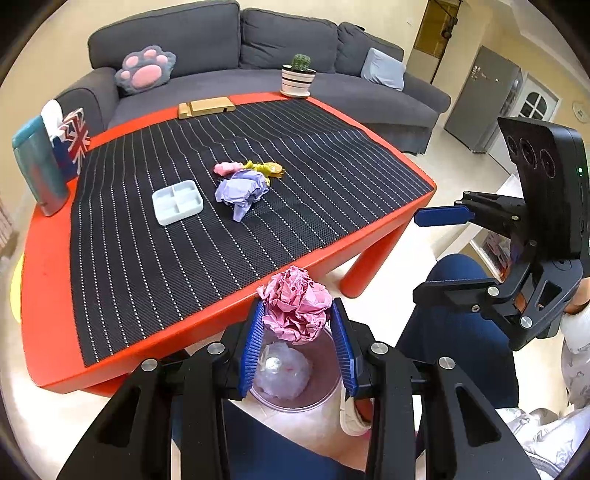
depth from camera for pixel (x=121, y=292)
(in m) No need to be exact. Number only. 0.17
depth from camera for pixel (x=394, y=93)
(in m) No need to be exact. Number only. 1.15
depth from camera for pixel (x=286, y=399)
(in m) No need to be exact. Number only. 0.49
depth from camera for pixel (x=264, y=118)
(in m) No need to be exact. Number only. 0.42
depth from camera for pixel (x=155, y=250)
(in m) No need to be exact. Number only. 0.20
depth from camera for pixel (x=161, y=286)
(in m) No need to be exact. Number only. 0.18
